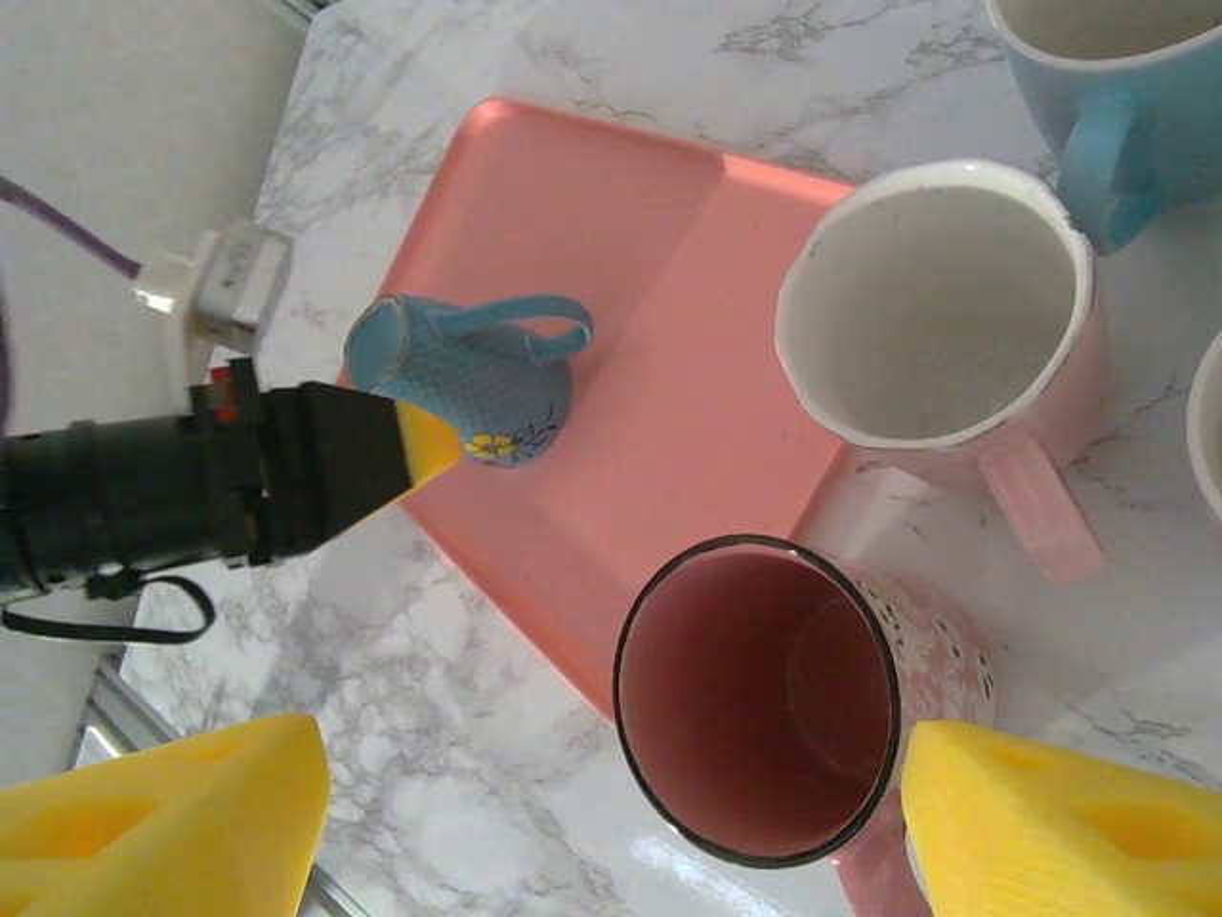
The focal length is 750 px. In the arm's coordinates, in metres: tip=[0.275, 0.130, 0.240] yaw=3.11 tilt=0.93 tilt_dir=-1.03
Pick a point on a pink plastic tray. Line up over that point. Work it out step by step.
Pink plastic tray: pixel (650, 251)
Where the gripper would land: (995, 723)
Error right in the image ≈ -0.139 m
Error up in the image ≈ 0.245 m
Image right, in the arm's axes = (cos(yaw), sin(yaw)) = (cos(3.11), sin(3.11)) = (-1.000, 0.032)
Image up, in the arm's axes = (-sin(yaw), cos(yaw)) = (-0.032, -1.000)
Move = error right × image right + error up × image up = -0.139 × (-1.000, 0.032) + 0.245 × (-0.032, -1.000) = (0.131, -0.249) m
Goal = tip + move = (0.275, 0.130) + (0.131, -0.249) = (0.406, -0.119) m
Distance to move = √(0.131² + (-0.249)²) = 0.281 m
Lined up to begin with (within 0.02 m)? 0.281 ≥ 0.02, so no
